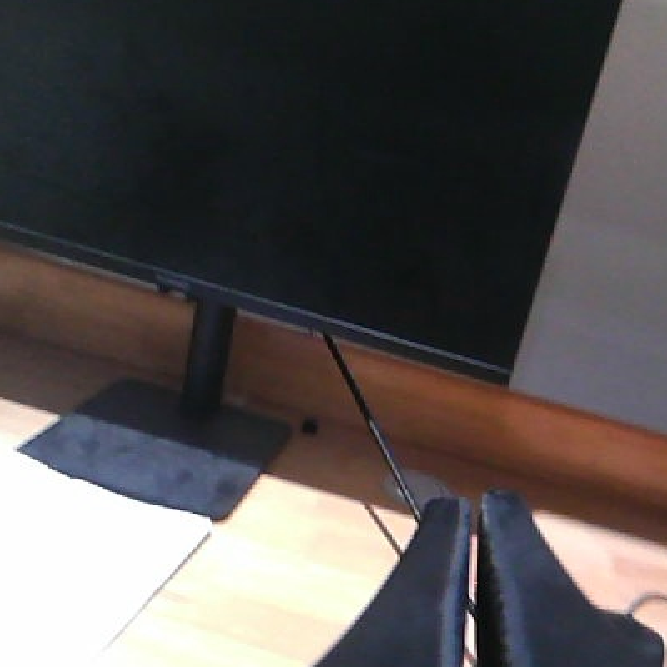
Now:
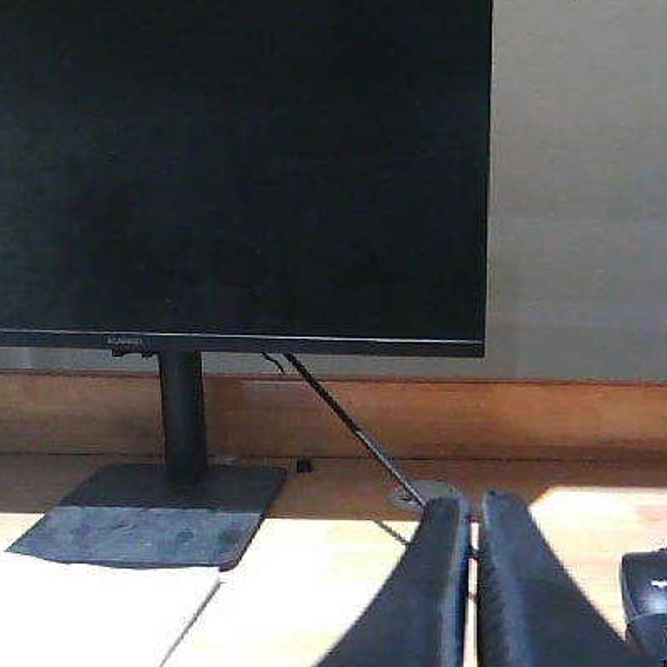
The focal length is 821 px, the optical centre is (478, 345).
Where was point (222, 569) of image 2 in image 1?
[213, 520]
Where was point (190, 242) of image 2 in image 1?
[259, 206]
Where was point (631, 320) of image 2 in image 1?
[653, 347]
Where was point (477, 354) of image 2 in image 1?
[502, 382]
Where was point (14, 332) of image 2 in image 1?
[70, 246]
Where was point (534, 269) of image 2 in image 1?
[574, 273]
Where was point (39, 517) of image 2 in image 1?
[53, 420]
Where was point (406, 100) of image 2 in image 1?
[501, 125]
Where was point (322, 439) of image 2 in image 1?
[332, 404]
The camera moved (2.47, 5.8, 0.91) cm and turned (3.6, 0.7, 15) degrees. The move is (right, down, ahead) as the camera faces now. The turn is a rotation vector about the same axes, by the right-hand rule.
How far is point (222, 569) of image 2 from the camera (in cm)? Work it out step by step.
Same point in image 1: (213, 520)
Lens distortion: small
Corrected for the turn = (213, 520) rotated by (-3.6, -0.7, -15) degrees = (259, 641)
Shift in y = 641 - 569 = 72 px
Pixels from centre = 641 - 345 = 296 px
Depth = (focal length · move down - pixels from centre · move ahead) / shift = (821 · 5.8 - 296 · 0.91) / 72 = (4761.8 - 269.36) / 72 = 4492.44 / 72 = 62.4 cm
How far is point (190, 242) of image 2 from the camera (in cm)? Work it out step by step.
Same point in image 1: (259, 206)
Lens distortion: small
Corrected for the turn = (259, 206) rotated by (-3.6, -0.7, -15) degrees = (228, 320)
Shift in y = 320 - 242 = 78 px
Pixels from centre = 320 - 345 = -25 px
Depth = (focal length · move down - pixels from centre · move ahead) / shift = (821 · 5.8 - (-25) · 0.91) / 78 = (4761.8 - (-22.75)) / 78 = 4784.55 / 78 = 61.3 cm
